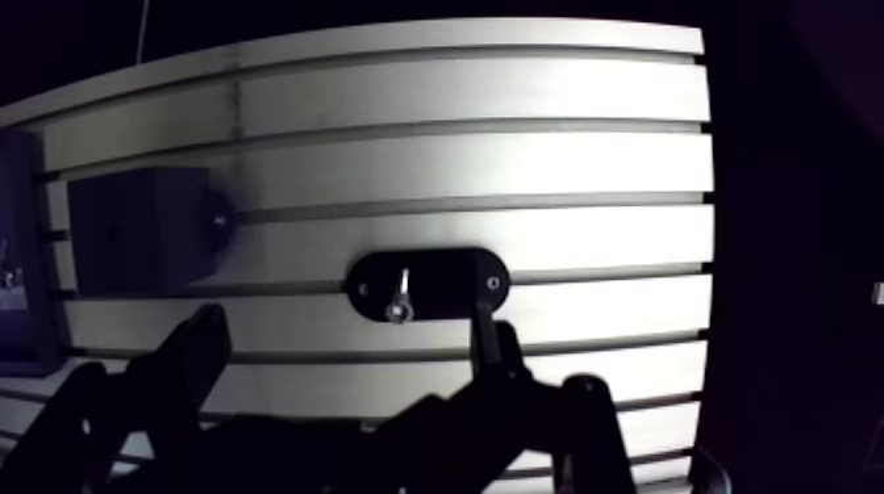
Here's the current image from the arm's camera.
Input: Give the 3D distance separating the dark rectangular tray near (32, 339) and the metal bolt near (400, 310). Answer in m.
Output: Straight line: 0.348 meters.
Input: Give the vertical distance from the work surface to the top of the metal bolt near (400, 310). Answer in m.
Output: Its top is 0.056 meters up.
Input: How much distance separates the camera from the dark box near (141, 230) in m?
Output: 0.257 meters from the camera.
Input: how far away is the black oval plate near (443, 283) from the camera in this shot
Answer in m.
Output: It's about 0.310 meters away.
